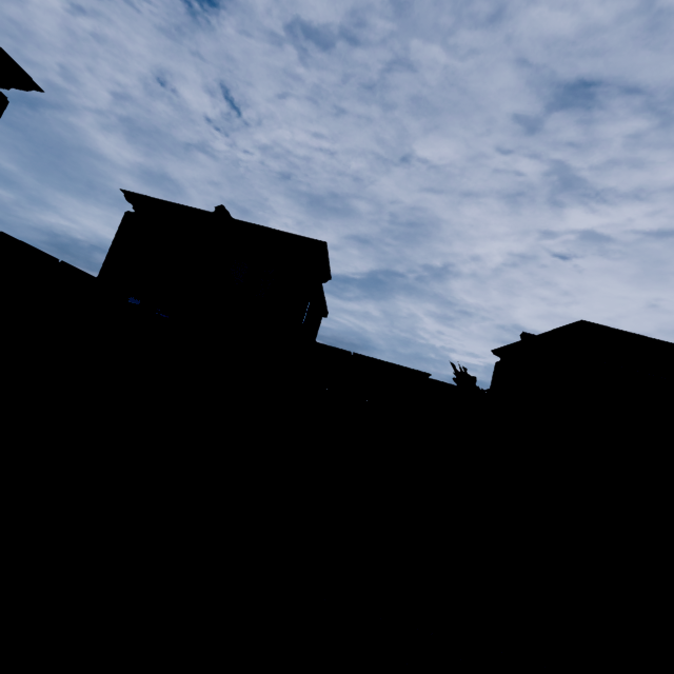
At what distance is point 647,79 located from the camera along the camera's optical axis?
68812mm

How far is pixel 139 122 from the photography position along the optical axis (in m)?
78.8

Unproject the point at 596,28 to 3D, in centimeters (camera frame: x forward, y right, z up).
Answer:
(6900, 5315, 6307)

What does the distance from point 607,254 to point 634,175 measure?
16981 millimetres

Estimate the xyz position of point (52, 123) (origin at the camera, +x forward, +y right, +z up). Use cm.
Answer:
(7400, -6255, 4683)

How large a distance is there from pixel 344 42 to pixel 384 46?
929 centimetres

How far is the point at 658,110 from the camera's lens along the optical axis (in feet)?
228

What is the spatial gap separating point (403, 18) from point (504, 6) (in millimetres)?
21069

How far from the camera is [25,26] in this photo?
68188 mm

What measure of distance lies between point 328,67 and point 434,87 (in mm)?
25586

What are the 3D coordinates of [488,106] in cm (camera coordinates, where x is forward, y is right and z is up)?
(7850, 3520, 5360)

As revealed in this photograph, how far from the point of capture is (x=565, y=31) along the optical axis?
70.8 m

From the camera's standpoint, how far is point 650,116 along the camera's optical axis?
2768 inches

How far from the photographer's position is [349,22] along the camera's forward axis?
76.3m

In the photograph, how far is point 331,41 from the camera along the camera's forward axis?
77750 mm

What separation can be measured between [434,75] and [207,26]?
52.2 metres

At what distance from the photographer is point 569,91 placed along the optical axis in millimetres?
73625

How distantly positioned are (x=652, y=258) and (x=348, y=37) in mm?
84425
